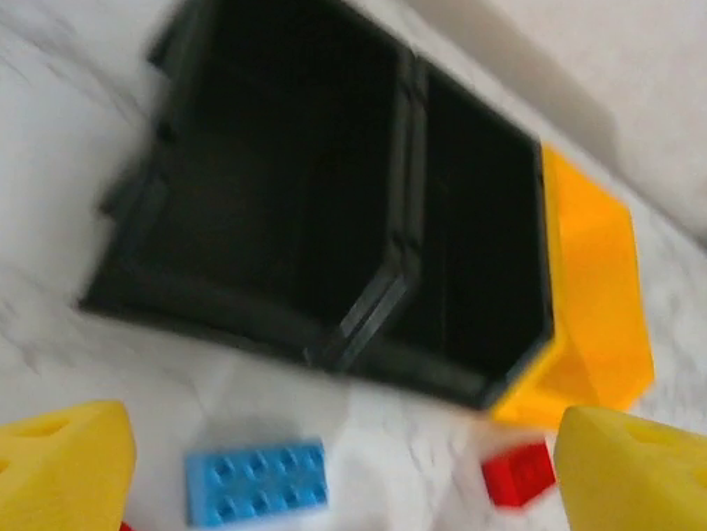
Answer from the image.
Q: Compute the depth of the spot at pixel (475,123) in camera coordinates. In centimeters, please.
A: 34.8 cm.
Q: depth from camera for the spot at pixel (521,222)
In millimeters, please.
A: 351 mm.
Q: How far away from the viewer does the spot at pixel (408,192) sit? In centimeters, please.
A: 26.8 cm.
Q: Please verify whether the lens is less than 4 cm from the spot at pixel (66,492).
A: No.
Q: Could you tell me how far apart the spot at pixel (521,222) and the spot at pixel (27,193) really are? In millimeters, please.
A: 276 mm.
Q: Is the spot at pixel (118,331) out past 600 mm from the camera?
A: No.
